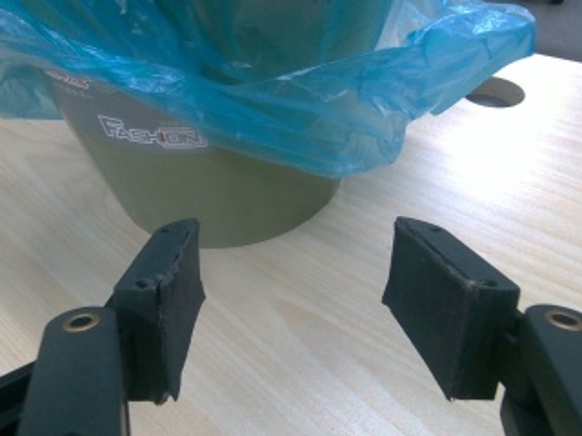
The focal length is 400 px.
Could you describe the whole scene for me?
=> An olive-green bin with the word "FASHION" printed on its side sits on a pale wood-grain tabletop, with a translucent blue bag draped over its rim. Two dark gripper jaws reach in from the lower left and lower right, open with nothing between them. A round hole in the tabletop is visible at the upper right.
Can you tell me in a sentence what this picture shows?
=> An olive-green bin lined with a blue plastic bag stands on a light wood-look table, with the dark jaws of a gripper in the foreground.
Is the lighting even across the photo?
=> No, there is a bright, washed-out glare on the tabletop toward the upper right.
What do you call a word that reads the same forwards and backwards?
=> It's called a palindrome, and "level" is an example.
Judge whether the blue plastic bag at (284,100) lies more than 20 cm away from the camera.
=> no
